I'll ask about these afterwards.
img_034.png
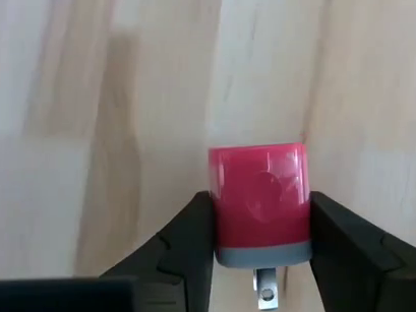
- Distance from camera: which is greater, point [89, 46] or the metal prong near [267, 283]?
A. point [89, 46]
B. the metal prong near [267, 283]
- A. point [89, 46]
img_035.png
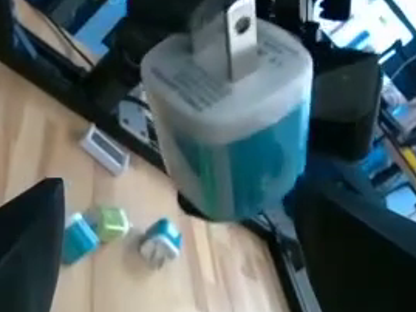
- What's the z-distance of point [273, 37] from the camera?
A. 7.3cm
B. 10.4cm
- B. 10.4cm
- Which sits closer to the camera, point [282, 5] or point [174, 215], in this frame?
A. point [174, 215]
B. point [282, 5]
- B. point [282, 5]
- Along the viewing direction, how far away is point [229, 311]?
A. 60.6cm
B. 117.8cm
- A. 60.6cm
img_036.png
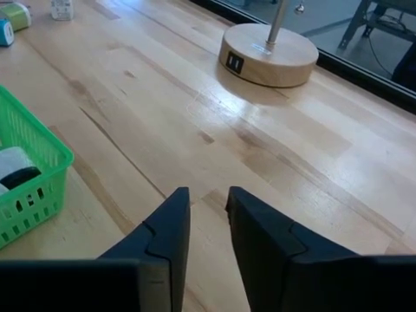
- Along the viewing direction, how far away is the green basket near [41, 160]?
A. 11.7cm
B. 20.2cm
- B. 20.2cm
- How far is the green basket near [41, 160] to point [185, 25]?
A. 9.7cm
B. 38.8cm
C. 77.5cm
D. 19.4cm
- B. 38.8cm
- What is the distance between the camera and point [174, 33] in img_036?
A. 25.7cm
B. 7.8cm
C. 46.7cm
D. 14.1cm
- C. 46.7cm
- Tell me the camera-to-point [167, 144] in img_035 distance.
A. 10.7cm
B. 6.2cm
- A. 10.7cm
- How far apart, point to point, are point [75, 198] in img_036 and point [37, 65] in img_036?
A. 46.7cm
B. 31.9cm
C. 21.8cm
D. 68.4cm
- C. 21.8cm
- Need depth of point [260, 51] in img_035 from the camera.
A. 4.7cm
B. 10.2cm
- B. 10.2cm
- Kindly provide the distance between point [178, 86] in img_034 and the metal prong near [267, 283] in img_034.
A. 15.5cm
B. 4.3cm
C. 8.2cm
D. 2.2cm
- C. 8.2cm
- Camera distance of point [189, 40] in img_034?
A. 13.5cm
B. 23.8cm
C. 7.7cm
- A. 13.5cm
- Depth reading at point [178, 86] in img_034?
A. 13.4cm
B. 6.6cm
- A. 13.4cm
